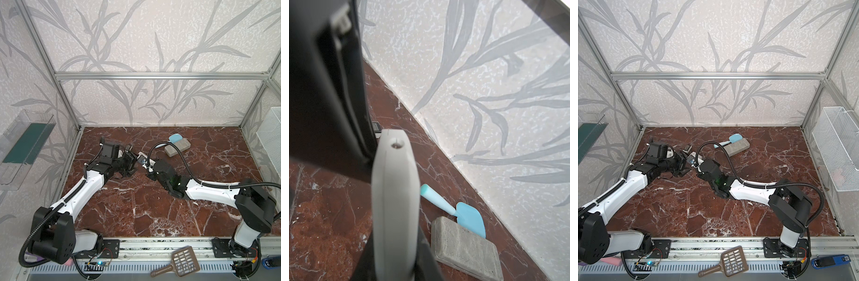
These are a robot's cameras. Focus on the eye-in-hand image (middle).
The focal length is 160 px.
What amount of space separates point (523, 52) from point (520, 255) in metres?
0.492

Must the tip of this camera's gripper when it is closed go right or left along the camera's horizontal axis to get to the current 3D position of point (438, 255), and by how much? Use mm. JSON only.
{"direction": "right", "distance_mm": 36}

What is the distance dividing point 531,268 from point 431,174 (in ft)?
1.204

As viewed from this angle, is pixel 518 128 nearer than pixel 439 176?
No

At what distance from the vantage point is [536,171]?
49.5 centimetres

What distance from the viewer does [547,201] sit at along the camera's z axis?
510 millimetres

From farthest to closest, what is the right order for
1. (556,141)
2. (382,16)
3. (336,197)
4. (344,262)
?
(382,16) > (556,141) > (336,197) > (344,262)

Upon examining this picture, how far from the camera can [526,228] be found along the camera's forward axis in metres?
0.557

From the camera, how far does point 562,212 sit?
1.659 ft

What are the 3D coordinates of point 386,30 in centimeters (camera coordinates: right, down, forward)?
(-14.6, -34.3, 50.8)

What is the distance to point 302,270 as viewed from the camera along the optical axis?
162mm

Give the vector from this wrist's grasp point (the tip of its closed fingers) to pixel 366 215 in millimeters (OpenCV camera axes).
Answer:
(-86, 69, 162)

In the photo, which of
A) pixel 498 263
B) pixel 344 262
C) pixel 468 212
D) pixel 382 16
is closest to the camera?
pixel 344 262

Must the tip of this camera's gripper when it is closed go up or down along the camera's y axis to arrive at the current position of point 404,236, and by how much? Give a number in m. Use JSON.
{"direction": "up", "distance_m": 0.020}

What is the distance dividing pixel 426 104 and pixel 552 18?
321 millimetres

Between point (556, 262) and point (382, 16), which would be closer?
point (382, 16)

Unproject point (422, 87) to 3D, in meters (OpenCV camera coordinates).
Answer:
(-0.028, -0.162, 0.530)

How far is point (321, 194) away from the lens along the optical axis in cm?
21.9

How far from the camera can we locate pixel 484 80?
467 mm

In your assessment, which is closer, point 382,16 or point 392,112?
point 392,112

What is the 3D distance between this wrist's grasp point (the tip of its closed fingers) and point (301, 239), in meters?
0.183

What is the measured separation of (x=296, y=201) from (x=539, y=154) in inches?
21.55

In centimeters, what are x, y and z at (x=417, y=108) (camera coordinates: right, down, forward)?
(-4.8, -10.4, 56.0)

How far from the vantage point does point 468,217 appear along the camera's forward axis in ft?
1.360

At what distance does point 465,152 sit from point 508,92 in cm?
19.6

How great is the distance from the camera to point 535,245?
56.3cm

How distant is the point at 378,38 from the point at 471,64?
1.072 feet
